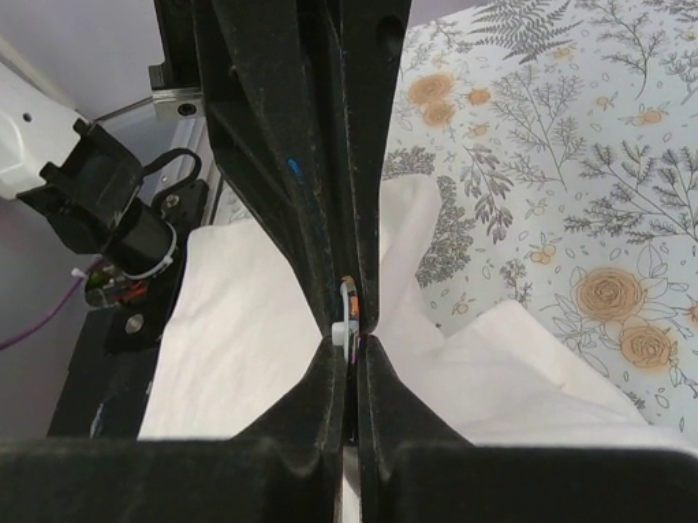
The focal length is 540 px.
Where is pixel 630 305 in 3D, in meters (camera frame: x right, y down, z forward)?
(0.172, 0.027, 0.322)

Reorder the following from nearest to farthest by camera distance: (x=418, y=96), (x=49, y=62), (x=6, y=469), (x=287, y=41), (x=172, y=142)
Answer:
(x=6, y=469) → (x=287, y=41) → (x=418, y=96) → (x=172, y=142) → (x=49, y=62)

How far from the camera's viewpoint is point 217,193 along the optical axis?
568 millimetres

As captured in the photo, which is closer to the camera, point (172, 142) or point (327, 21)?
point (327, 21)

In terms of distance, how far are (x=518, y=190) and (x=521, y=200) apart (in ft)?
0.033

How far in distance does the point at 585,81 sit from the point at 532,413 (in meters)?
0.288

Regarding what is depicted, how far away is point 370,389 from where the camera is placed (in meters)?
0.100

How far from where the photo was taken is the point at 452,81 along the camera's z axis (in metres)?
0.514

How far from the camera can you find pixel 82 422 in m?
0.453

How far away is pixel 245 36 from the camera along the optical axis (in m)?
0.123

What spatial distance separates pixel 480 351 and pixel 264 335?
0.557 ft

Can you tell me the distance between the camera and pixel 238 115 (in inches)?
6.41

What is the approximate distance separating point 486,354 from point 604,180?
6.07 inches

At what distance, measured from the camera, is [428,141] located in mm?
480

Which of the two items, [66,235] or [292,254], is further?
[66,235]

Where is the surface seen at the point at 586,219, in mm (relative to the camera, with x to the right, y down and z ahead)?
(165, -29, 369)

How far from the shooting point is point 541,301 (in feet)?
1.139

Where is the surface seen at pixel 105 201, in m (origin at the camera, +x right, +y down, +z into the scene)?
(-0.197, -0.049, 0.439)

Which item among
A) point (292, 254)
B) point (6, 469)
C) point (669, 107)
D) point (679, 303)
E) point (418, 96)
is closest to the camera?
point (6, 469)

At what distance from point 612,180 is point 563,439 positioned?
0.189 m

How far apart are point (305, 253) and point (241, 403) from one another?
0.884 feet

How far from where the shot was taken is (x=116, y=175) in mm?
447

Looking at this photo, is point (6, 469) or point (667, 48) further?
point (667, 48)
